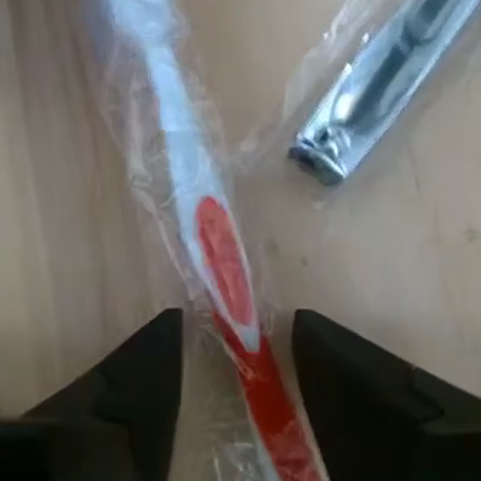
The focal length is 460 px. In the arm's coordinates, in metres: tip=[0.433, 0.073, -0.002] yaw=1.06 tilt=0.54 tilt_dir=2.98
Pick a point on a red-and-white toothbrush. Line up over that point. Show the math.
Red-and-white toothbrush: at (202, 228)
Where the gripper would land: (241, 333)
Gap right in the image ≈ -0.010 m
Gap up in the image ≈ 0.026 m
Image right, in the arm's axes = (cos(yaw), sin(yaw)) = (cos(1.06), sin(1.06)) = (0.489, 0.872)
Image up, in the arm's axes = (-sin(yaw), cos(yaw)) = (-0.872, 0.489)
Move = gap right · image right + gap up · image up = -0.010 · (0.489, 0.872) + 0.026 · (-0.872, 0.489) = (-0.028, 0.004) m
Goal = tip + move = (0.433, 0.073) + (-0.028, 0.004) = (0.405, 0.077) m
Distance to move = √((-0.028)² + 0.004²) = 0.028 m
Lined up before the move (within 0.02 m)? 0.028 ≥ 0.02, so no
